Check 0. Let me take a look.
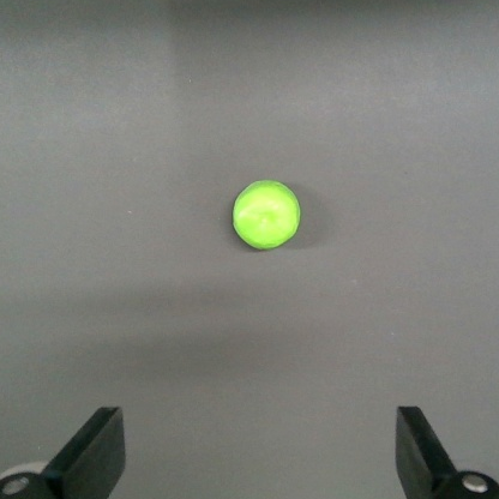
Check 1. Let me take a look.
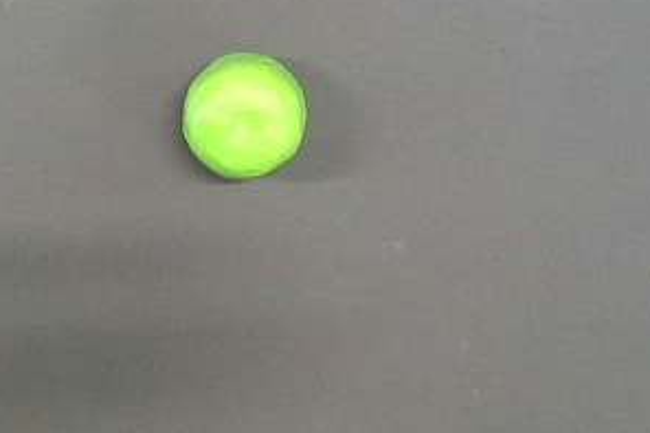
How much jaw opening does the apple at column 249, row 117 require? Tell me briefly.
The apple at column 249, row 117 is roughly 7.8 centimetres across.
